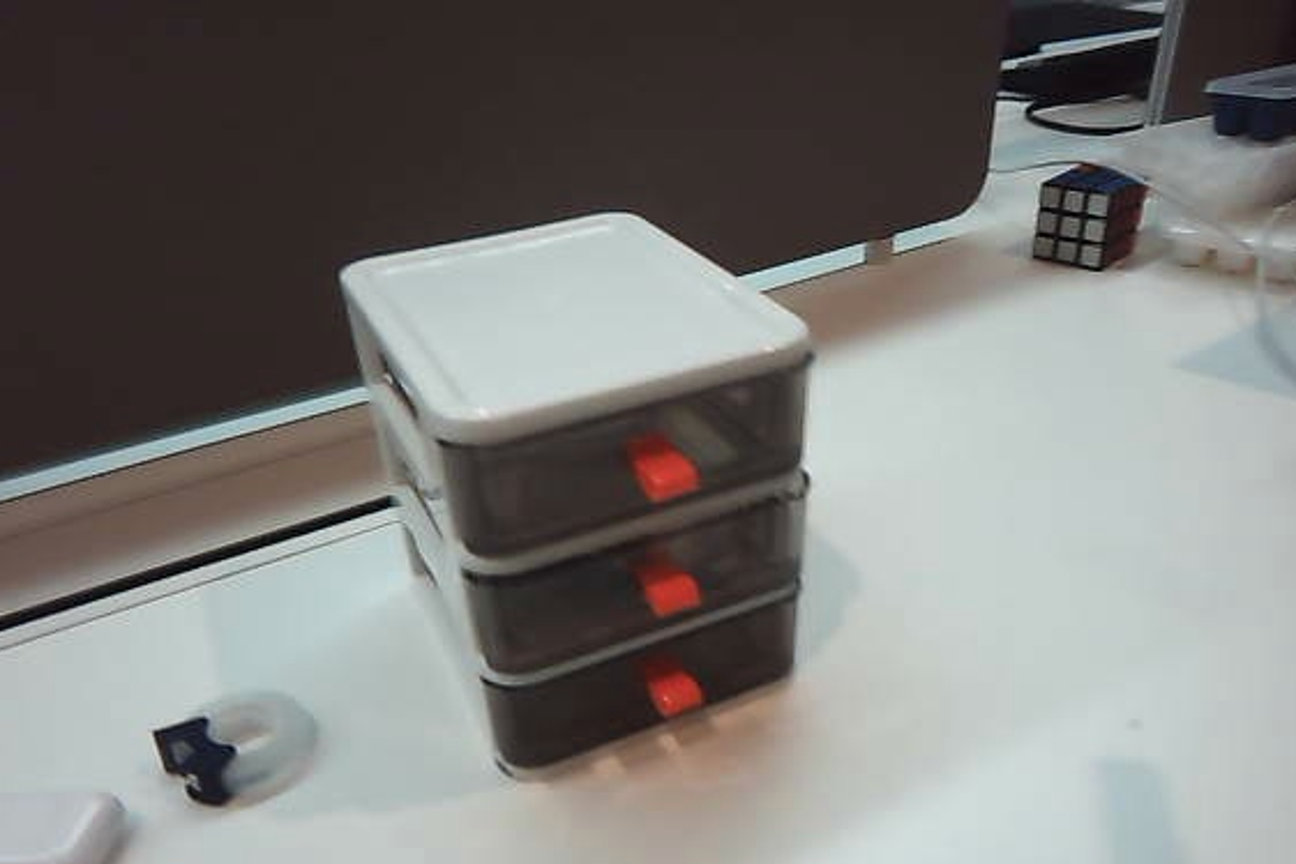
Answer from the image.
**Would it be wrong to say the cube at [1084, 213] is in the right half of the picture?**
No.

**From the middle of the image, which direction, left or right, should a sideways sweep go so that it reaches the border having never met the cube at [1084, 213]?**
Left.

